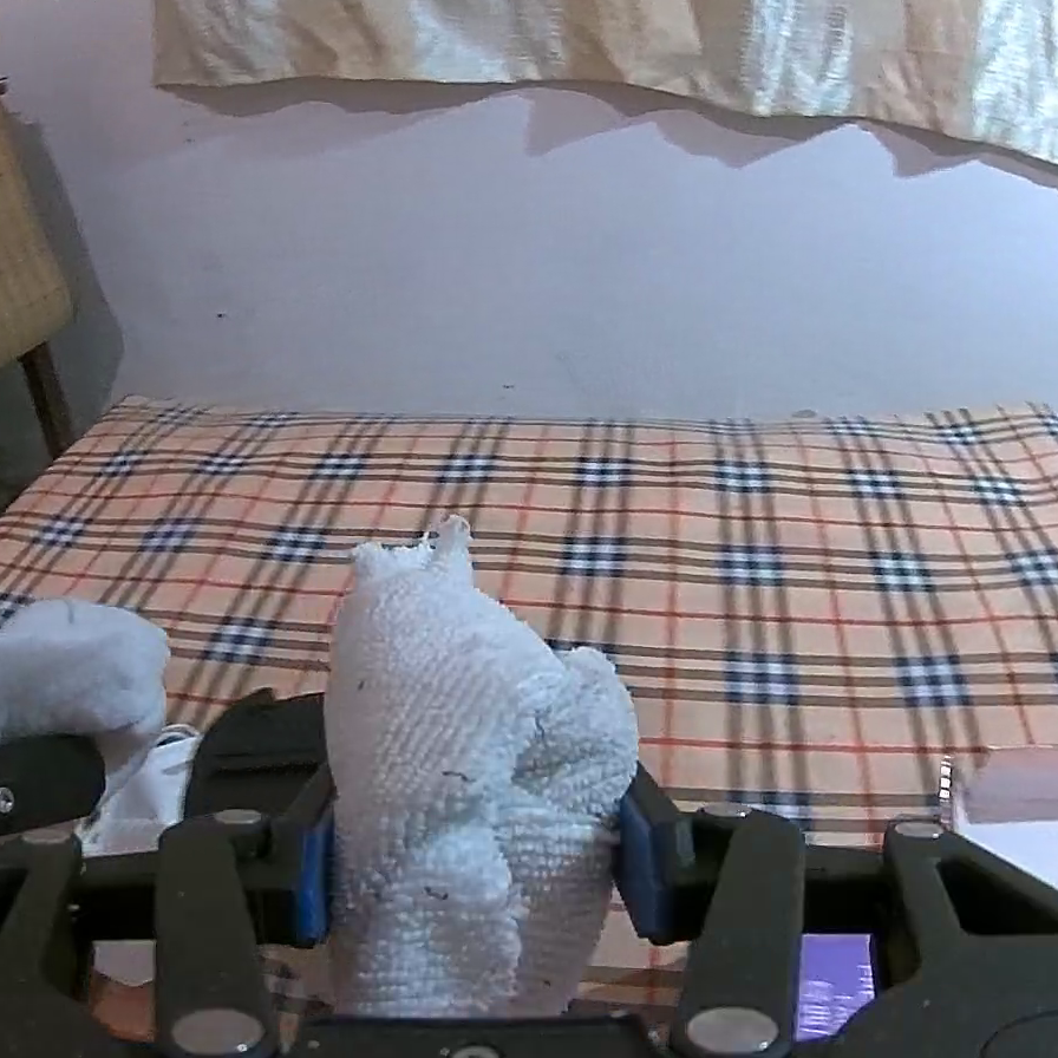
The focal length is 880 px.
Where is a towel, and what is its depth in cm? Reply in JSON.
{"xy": [484, 758], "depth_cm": 10.6}
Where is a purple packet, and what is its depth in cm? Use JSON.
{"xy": [838, 977], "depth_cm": 21.5}
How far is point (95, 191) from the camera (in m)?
1.065
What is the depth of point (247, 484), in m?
0.623
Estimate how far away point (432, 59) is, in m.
0.857
